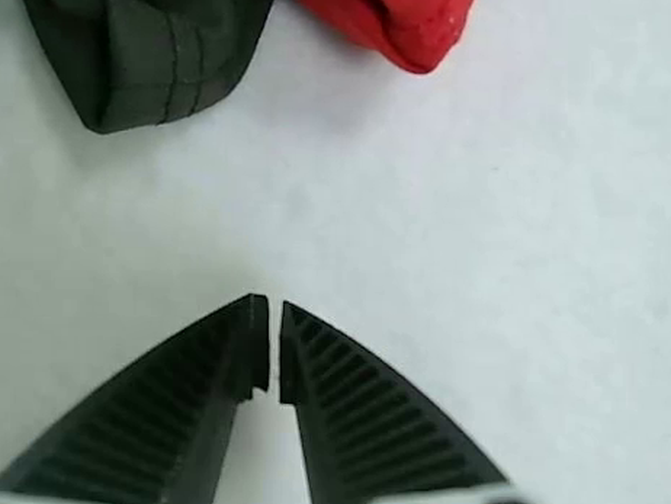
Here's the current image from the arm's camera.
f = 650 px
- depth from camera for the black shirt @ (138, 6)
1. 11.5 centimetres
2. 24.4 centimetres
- 1. 11.5 centimetres
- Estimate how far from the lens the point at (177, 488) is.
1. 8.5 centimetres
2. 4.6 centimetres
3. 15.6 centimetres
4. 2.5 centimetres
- 1. 8.5 centimetres
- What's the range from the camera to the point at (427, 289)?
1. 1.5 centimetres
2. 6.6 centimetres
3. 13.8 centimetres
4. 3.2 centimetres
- 3. 13.8 centimetres
